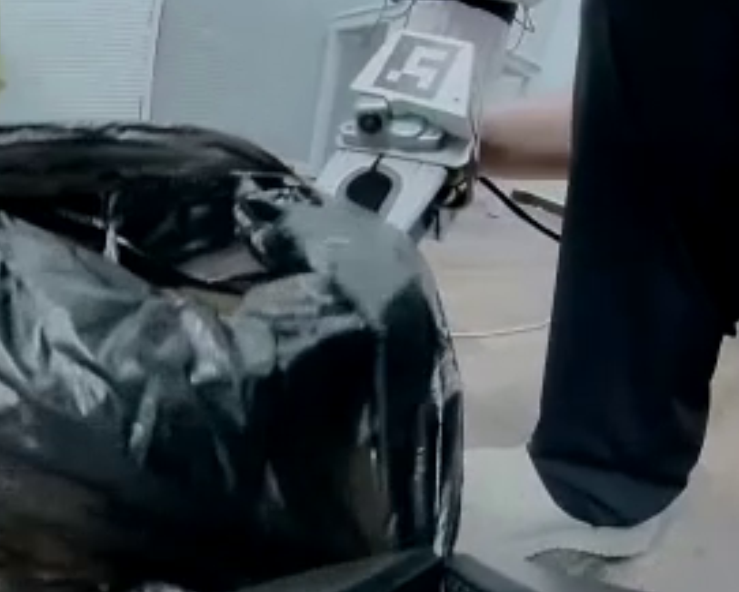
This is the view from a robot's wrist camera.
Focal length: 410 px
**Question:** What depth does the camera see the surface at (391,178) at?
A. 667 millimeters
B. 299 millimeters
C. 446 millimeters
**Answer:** B

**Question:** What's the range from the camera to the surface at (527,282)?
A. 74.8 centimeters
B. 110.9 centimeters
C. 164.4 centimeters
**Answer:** B

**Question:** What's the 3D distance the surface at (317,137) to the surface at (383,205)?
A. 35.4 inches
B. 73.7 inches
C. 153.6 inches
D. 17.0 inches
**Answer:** B

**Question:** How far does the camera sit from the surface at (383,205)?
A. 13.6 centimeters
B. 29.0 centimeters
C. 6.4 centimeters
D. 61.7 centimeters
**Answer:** B

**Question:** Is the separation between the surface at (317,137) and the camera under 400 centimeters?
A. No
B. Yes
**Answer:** B

